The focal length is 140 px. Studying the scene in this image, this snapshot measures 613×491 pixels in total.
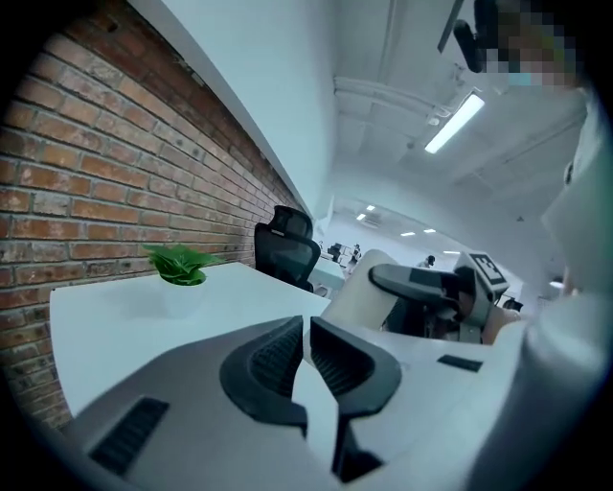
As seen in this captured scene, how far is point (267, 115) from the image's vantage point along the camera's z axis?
22.37 inches

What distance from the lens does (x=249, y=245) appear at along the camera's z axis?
1139 millimetres

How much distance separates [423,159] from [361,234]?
3039 millimetres

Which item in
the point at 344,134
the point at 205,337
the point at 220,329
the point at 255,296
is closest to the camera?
the point at 205,337

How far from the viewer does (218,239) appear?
0.77 metres

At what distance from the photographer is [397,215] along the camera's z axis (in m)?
2.86

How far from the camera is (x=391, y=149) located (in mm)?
2303

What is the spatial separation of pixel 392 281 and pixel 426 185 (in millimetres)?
3811

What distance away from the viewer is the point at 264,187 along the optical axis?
1063 mm

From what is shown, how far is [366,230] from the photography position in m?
4.91

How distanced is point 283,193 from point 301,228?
0.75 metres

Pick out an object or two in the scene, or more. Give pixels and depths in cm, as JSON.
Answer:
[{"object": "case", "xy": [359, 289], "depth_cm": 15.5}]

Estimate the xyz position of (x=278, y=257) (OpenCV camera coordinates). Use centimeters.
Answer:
(-19.1, 8.0, 93.7)

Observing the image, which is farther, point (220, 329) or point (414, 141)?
point (414, 141)

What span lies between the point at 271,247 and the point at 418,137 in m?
2.82

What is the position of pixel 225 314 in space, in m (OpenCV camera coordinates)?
(-0.225, 0.190, 0.347)

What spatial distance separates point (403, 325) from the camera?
0.518ft

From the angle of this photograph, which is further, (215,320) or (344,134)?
(344,134)
